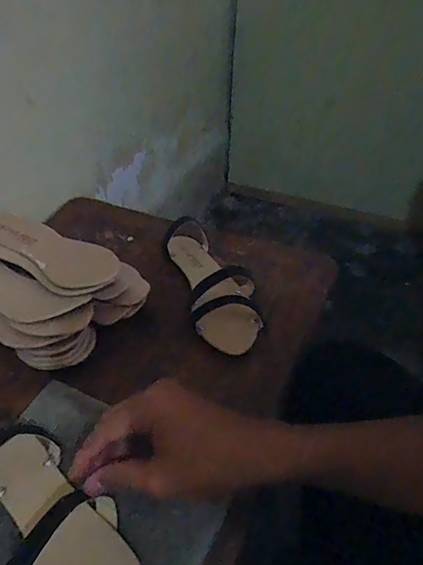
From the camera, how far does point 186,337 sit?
1.710ft

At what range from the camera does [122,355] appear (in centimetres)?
51.1

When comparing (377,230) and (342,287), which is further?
(377,230)

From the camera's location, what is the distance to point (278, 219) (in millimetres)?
1444

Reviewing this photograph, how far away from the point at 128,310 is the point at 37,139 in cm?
33.0

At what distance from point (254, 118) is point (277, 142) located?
0.089 meters

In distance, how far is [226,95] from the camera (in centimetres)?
112.9

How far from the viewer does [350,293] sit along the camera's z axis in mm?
1220

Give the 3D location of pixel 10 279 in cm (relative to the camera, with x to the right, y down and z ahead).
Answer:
(-23.9, -0.3, 53.5)

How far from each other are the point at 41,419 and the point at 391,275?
122.2 cm

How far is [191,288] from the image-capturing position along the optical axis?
57.3 cm

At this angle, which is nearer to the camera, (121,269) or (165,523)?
(165,523)

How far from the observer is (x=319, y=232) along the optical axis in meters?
1.433

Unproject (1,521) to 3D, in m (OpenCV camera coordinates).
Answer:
(-0.175, 0.199, 0.374)

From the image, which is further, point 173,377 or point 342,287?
point 342,287

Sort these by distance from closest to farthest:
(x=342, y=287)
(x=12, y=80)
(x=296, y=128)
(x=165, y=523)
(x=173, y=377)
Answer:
(x=165, y=523), (x=173, y=377), (x=12, y=80), (x=296, y=128), (x=342, y=287)

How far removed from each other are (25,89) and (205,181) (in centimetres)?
74.9

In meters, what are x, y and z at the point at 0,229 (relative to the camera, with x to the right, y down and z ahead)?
(-0.266, -0.067, 0.568)

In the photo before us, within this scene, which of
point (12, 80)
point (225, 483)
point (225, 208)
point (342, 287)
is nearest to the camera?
point (225, 483)

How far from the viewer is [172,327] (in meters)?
0.530

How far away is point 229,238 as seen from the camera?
1.430 metres

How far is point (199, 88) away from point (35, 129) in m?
0.580

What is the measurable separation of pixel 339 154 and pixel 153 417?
3.172 feet
